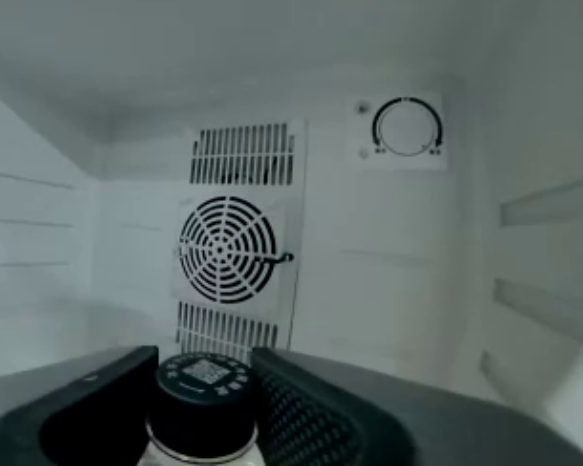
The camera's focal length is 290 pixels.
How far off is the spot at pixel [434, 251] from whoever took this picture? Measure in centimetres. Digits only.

19

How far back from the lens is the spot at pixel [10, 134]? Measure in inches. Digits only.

6

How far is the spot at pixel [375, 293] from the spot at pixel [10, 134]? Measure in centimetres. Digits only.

32

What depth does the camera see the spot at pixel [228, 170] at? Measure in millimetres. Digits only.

224

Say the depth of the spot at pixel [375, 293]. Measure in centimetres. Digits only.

20

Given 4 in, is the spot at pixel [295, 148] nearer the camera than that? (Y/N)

N.

